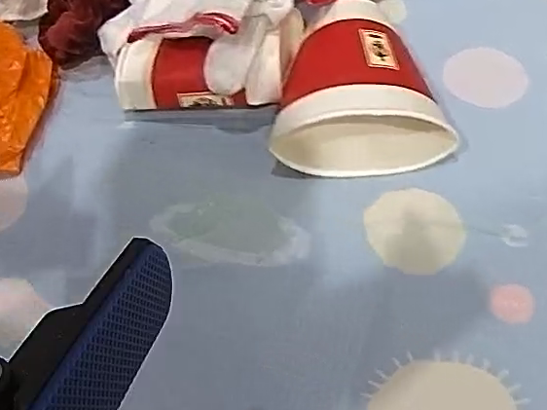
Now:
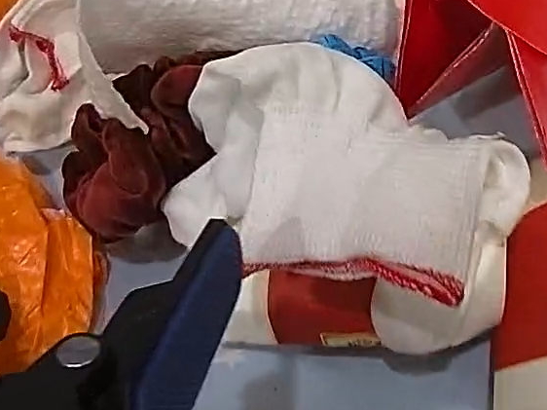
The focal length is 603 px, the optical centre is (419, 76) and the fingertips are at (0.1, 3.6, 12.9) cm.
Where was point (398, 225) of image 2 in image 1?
[213, 6]
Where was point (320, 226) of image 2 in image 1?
[176, 10]
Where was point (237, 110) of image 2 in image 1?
out of view
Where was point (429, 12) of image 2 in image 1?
out of view
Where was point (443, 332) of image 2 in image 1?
[238, 74]
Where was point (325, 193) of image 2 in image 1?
out of view
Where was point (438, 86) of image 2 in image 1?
out of view
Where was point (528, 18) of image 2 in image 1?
out of view
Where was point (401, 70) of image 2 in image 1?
out of view
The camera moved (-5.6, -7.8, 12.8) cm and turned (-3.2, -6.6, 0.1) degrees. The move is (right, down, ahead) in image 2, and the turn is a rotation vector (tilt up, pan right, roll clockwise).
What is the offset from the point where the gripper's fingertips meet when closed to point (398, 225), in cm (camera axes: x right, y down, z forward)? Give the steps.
Same point in image 1: (213, 6)
Lens distortion: small
With the camera's turn undone = (213, 6) rotated by (3.2, 6.6, -0.1) degrees = (287, -25)
Parallax in y = -25 - 225 = -250 px
Pixels from centre = -25 - 76 = -101 px
Depth = (focal length * move down - pixels from centre * move ahead) / parallax = (603 * (-7.8) - (-101) * 12.8) / (-250) = (-4703.4 - (-1292.8)) / (-250) = -3410.6 / (-250) = 13.6 cm
Right of the camera = (x - centre x) * depth / focal length = (398 - 419) * 13.6 / 603 = -0.5 cm
Down from the camera = (y - centre y) * depth / focal length = (225 - 76) * 13.6 / 603 = 3.4 cm
From the fingertips = (right, down, depth) - fingertips = (-0.5, 3.4, 13.6) - (0.1, 3.6, 12.9) = (-0.6, -0.2, 0.7) cm
Between the fingers? maybe
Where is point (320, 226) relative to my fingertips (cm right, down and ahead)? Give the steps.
Same point in image 1: (176, 10)
Lens distortion: significant, but it mostly cancels in the depth
With the camera's turn undone = (176, 10) rotated by (3.2, 6.6, -0.1) degrees = (252, -21)
Parallax in y = -21 - 226 = -247 px
Pixels from centre = -21 - 76 = -97 px
Depth = (focal length * move down - pixels from centre * move ahead) / parallax = (603 * (-7.8) - (-97) * 12.8) / (-247) = (-4703.4 - (-1241.6)) / (-247) = -3461.8 / (-247) = 14.0 cm
Right of the camera ≈ -2.4 cm
Down from the camera ≈ 3.6 cm
From the fingertips = (right, down, depth) - fingertips = (-2.4, 3.6, 14.0) - (0.1, 3.6, 12.9) = (-2.5, 0.0, 1.1) cm
Between the fingers? maybe
